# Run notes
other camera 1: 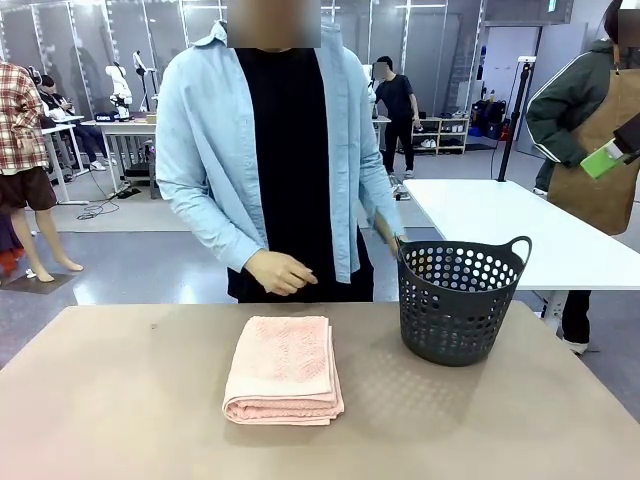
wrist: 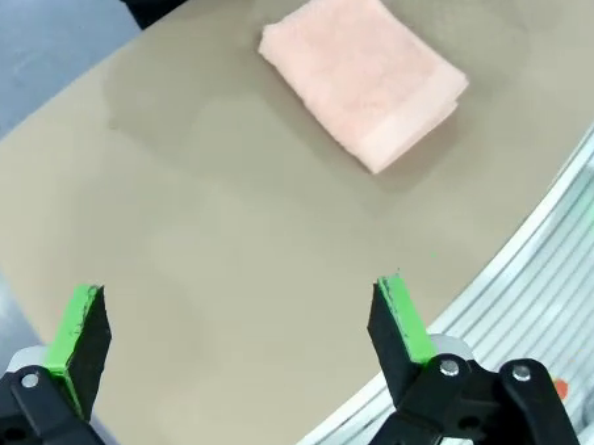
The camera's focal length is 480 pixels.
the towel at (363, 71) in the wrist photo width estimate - 0.24 m
